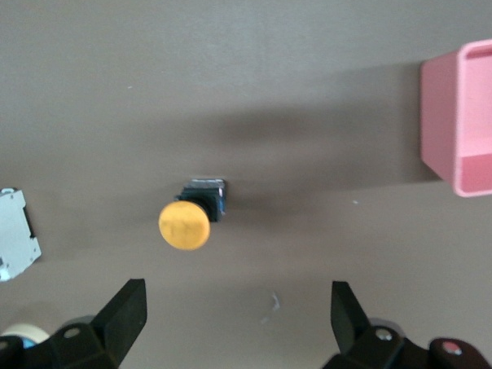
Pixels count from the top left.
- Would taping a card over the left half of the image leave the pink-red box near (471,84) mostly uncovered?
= yes
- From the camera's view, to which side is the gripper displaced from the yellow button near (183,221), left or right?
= right
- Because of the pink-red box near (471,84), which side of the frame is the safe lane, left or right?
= left
